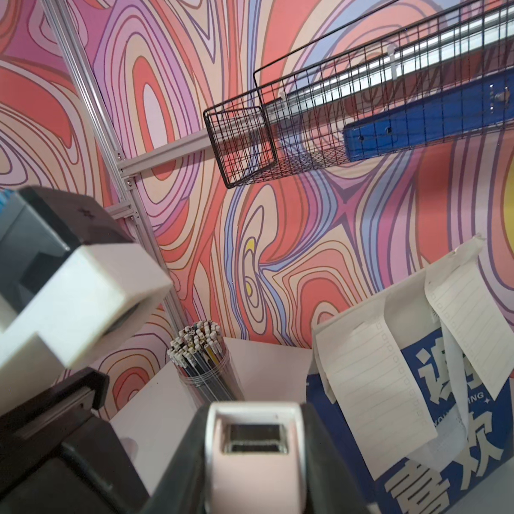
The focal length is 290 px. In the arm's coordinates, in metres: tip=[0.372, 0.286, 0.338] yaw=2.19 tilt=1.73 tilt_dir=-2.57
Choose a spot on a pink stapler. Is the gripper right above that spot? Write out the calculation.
Pink stapler: pixel (255, 471)
Spot straight below the gripper: (260, 420)
Error right in the image: about -0.001 m
Error up in the image: about -0.015 m
Image right, in the arm's axes = (cos(yaw), sin(yaw)) = (cos(2.19), sin(2.19)) = (-0.580, 0.814)
Image up, in the arm's axes = (-sin(yaw), cos(yaw)) = (-0.814, -0.580)
Move = error right * image right + error up * image up = -0.001 * (-0.580, 0.814) + (-0.015) * (-0.814, -0.580) = (0.013, 0.008) m
Target = tip + move = (0.372, 0.286) + (0.013, 0.008) = (0.385, 0.294) m
Distance to move = sqrt(0.013^2 + 0.008^2) = 0.015 m
Lined up (within 0.02 m)? 0.015 < 0.02, so yes
